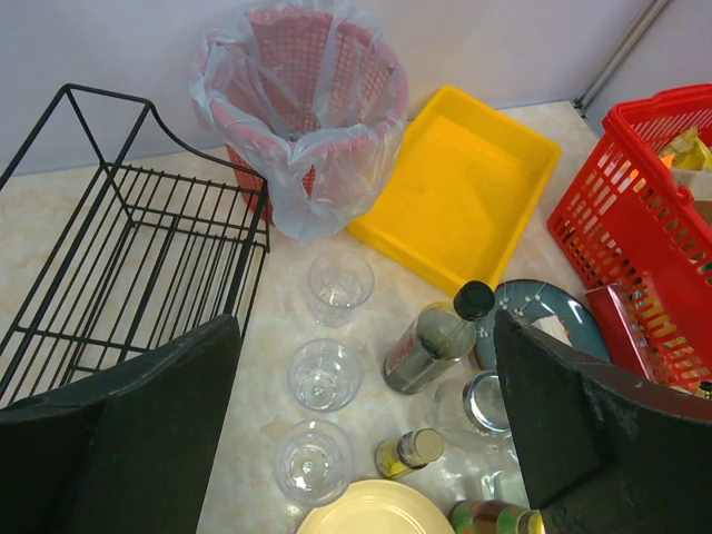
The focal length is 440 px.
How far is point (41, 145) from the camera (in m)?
0.620
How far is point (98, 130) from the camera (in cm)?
63.1
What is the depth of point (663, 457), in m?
0.063
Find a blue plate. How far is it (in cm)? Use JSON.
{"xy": [530, 300], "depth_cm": 66.4}
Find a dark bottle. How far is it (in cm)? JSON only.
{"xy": [441, 334], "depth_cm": 42.2}
